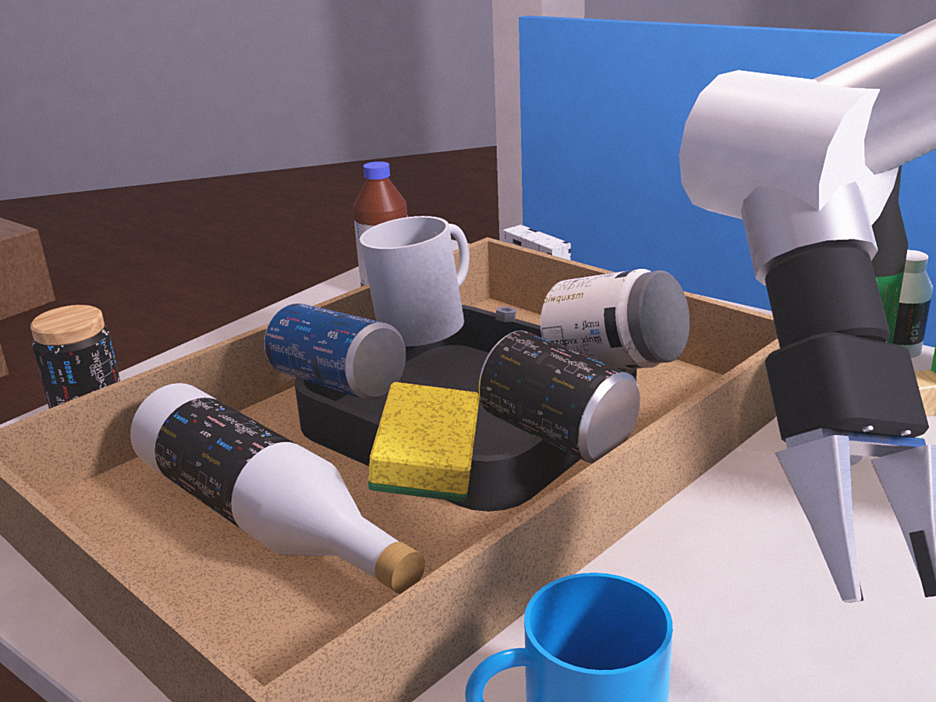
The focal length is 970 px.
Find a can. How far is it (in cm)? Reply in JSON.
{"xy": [559, 395], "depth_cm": 71.7}
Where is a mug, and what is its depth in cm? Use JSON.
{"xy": [416, 277], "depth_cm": 89.4}
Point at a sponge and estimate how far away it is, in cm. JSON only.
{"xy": [424, 442], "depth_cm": 70.6}
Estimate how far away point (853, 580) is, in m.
0.45
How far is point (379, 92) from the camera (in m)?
4.18
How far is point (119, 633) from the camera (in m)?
0.63
